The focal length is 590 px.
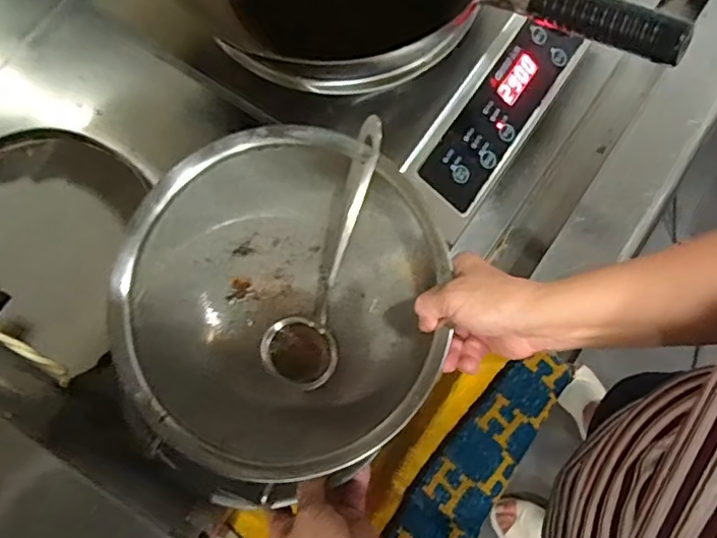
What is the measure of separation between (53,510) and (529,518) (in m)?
0.946

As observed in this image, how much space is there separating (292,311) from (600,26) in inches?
13.82

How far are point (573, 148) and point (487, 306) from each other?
352 millimetres

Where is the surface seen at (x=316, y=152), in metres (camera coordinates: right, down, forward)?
(-0.030, -0.092, 0.496)

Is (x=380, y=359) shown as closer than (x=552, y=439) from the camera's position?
Yes

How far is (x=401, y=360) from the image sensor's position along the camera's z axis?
1.642 feet

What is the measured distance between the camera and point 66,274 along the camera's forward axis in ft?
3.241

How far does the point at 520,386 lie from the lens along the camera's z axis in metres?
0.510

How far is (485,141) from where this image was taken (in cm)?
56.7

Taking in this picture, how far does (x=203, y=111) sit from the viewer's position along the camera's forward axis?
0.766 meters

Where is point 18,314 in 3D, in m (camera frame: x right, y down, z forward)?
(-0.497, 0.074, 0.960)

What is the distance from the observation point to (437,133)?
55.4cm

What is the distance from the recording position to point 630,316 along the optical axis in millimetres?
370

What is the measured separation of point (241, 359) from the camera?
54.6cm

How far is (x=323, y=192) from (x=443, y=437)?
240mm

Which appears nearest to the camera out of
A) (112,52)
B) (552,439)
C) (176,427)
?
(176,427)

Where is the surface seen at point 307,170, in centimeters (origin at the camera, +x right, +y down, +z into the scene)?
(-3.9, -8.0, 51.1)

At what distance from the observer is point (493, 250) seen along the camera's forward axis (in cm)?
63.1

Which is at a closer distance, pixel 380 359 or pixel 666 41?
pixel 666 41

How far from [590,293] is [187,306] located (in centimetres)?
35.2

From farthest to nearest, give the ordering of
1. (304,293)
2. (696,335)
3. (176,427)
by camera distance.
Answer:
(304,293) → (176,427) → (696,335)

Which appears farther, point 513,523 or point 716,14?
point 513,523

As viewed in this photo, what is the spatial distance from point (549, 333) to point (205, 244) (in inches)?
12.68
